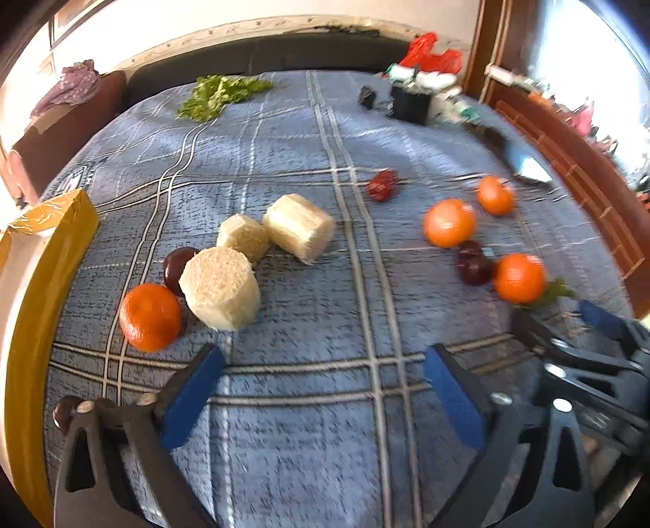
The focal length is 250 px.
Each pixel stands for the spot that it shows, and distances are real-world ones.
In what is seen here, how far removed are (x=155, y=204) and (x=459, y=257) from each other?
0.237 meters

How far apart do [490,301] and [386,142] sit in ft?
0.606

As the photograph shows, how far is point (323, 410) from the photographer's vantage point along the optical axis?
102 mm

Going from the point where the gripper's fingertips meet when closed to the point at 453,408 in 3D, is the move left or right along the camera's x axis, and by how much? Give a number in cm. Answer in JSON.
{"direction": "right", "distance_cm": 4.7}

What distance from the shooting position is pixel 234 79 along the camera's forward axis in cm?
31.0

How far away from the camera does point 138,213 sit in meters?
0.171

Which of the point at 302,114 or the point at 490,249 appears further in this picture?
the point at 302,114

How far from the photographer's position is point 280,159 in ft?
0.666

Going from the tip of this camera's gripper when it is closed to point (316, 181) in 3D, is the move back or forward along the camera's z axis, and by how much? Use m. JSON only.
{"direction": "forward", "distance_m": 0.058}

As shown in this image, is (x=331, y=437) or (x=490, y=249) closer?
(x=331, y=437)

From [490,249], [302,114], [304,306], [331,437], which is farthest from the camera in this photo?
[302,114]

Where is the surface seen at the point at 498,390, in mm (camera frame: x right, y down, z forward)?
(98, 66, 104)

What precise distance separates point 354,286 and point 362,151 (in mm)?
150

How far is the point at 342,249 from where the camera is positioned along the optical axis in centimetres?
15.4

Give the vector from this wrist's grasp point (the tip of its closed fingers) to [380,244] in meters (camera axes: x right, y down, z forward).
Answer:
(0.037, -0.053, 0.026)

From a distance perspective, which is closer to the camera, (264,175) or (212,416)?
(212,416)

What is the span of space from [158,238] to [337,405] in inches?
6.49

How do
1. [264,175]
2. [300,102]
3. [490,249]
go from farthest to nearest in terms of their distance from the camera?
1. [300,102]
2. [264,175]
3. [490,249]

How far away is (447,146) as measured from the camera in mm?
227

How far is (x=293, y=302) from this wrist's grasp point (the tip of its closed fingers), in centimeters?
2.5

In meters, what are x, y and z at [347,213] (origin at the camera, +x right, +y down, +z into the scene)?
(0.017, -0.042, 0.171)

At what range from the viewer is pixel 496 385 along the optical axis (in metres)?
0.106

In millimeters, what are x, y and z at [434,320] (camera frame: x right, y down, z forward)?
(62, 26, 129)

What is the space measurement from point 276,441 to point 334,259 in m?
0.105

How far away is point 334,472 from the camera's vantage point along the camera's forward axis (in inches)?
3.35

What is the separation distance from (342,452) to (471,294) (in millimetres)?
118

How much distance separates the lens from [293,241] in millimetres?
135
